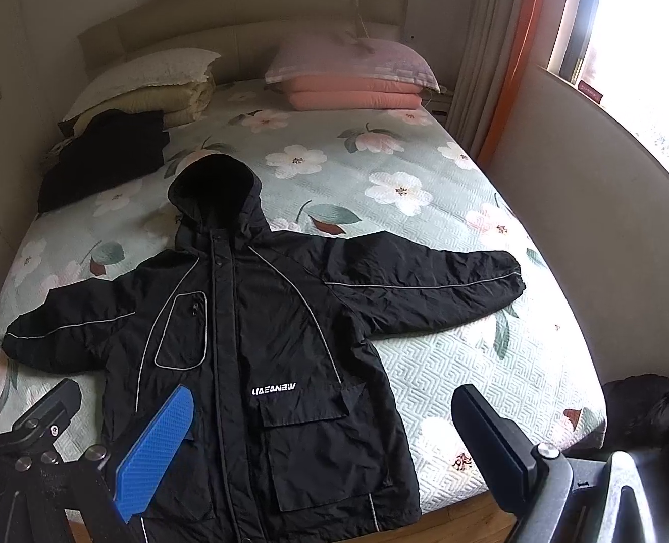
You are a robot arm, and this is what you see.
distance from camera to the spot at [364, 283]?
Somewhere near 58 cm.
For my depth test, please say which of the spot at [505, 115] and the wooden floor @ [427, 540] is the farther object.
The spot at [505, 115].
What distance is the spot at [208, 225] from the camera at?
Maybe 65 cm.
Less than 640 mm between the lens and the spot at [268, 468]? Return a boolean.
True
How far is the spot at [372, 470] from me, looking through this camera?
It's about 38 cm away.
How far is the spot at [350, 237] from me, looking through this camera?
I'd say 69 cm.
